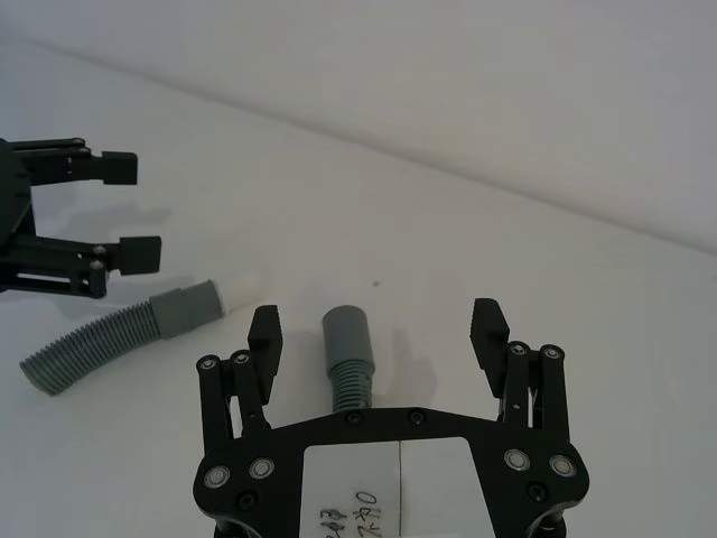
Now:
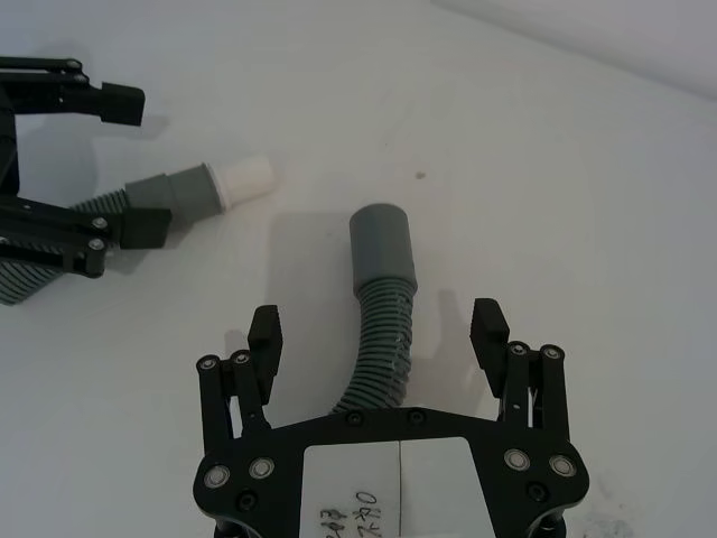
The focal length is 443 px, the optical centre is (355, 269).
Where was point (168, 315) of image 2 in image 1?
[176, 402]
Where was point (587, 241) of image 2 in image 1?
hidden
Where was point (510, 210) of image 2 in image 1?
[448, 309]
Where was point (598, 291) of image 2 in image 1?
hidden
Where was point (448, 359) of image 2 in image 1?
hidden
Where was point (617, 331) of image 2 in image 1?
hidden
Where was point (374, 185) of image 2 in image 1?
[341, 293]
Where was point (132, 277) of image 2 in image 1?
[146, 372]
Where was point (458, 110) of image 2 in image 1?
[405, 234]
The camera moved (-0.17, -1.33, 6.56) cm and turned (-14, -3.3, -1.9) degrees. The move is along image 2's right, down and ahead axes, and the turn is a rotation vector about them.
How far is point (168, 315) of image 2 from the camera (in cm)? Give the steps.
In image 1: (176, 402)
Lens distortion: small
Without the rotation = (176, 402) rotated by (14, 3.3, 1.9) degrees = (209, 283)
Disparity in x = 209 − 168 = 41 px
Pixels from centre = 209 − 355 = -146 px
Depth = (focal length × move right − pixels from centre × move ahead) / disparity = (443 × (-0.17) − (-146) × 6.56) / 41 = (-75.31 − (-957.76)) / 41 = 882.45 / 41 = 21.5 cm
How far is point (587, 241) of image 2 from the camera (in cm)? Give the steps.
In image 1: hidden, so can't triangulate
Depth by eye ≈ 25.3 cm
